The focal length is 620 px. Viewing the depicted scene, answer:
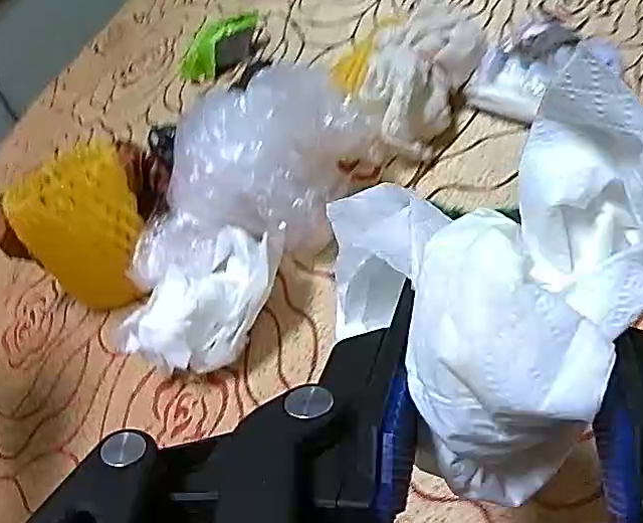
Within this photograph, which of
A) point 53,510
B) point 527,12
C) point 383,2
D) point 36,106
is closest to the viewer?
point 53,510

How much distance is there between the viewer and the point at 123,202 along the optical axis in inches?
11.01

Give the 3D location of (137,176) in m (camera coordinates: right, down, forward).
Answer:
(-0.100, -0.040, 0.321)

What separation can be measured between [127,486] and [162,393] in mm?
201

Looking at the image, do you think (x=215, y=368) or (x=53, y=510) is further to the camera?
(x=215, y=368)

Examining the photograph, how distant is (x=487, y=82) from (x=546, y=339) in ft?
0.813

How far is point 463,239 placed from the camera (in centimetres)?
8.9

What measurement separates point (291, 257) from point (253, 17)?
0.746ft

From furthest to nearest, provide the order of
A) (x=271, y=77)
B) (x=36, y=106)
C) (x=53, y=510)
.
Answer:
(x=36, y=106) → (x=271, y=77) → (x=53, y=510)

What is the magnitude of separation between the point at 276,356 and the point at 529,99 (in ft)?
0.547

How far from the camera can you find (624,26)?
1.018ft

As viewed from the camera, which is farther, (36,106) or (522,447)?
(36,106)

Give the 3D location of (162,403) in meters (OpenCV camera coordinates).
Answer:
(-0.072, 0.063, 0.264)

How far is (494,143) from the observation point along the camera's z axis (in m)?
0.287

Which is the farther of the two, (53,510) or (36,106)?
(36,106)

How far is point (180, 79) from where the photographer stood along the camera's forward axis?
0.456 meters

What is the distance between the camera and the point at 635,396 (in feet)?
0.250

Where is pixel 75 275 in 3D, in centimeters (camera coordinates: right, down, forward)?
(-12.3, 1.1, 29.1)

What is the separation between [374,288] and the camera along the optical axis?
118 millimetres

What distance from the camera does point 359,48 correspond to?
1.089 feet

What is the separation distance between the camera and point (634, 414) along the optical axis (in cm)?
7.4

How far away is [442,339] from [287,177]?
0.601ft

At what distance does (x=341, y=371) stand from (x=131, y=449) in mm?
34
